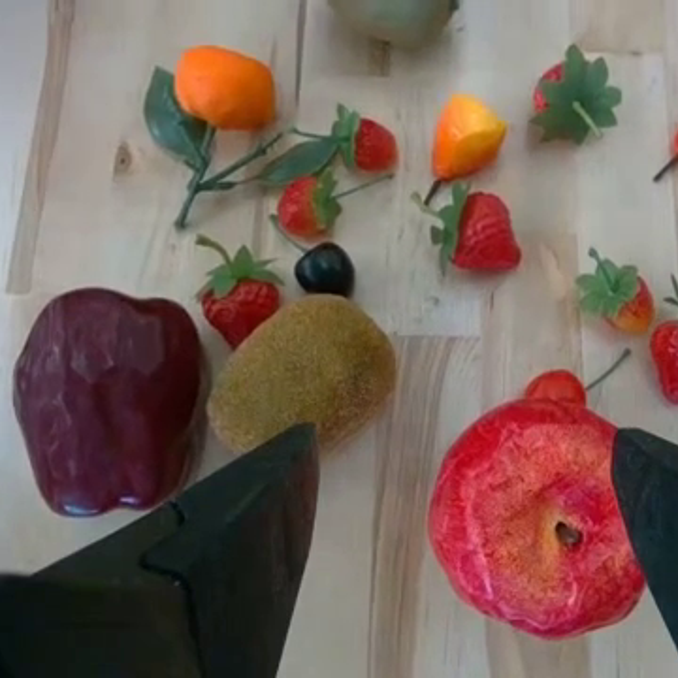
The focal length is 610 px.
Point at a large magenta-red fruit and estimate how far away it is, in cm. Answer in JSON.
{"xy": [112, 360], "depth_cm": 20.9}
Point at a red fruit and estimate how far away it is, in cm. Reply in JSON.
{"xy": [526, 524], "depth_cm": 18.4}
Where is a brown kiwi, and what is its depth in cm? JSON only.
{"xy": [313, 370], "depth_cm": 21.2}
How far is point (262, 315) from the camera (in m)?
0.250
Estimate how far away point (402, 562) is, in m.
0.246
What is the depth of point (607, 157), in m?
0.279
